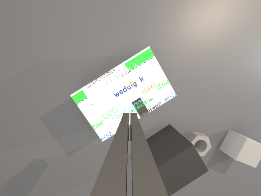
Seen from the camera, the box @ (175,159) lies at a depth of 194 mm.
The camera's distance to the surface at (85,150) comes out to 273 mm.
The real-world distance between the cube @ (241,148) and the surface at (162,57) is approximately 210 mm.
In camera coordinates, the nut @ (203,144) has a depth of 283 mm.
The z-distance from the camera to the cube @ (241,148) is 254 mm.
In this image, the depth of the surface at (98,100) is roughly 197 mm.
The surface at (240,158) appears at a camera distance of 255 mm.
